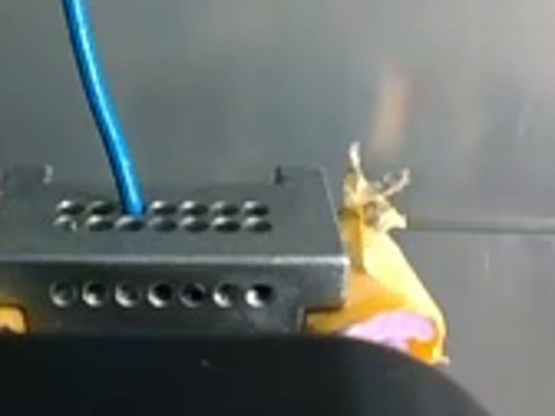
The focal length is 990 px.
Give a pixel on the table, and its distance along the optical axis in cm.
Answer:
(483, 113), 22.8 cm

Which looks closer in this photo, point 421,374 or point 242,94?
point 421,374

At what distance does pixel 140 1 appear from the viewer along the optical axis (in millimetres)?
228

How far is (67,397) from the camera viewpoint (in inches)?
3.17

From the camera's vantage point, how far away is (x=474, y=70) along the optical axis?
0.23 metres

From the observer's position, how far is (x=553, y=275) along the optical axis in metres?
0.24

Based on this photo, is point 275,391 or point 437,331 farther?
point 437,331

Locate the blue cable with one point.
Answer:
(74, 14)

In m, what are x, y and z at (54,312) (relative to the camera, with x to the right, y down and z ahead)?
(-0.027, 0.013, 0.118)

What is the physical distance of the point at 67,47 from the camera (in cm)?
23.2

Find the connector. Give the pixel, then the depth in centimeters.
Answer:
[156,262], 11.5 centimeters

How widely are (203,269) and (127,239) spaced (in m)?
0.01

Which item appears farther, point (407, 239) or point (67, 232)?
point (407, 239)

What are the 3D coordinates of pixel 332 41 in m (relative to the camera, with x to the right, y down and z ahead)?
(0.012, -0.038, 0.227)

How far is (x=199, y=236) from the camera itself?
0.395 feet

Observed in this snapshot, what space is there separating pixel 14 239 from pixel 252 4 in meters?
0.12

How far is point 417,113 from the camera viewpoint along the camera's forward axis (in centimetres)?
22.9

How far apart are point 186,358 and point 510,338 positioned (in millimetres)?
168

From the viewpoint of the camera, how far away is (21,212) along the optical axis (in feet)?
0.40

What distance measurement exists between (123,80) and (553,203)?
0.10 meters
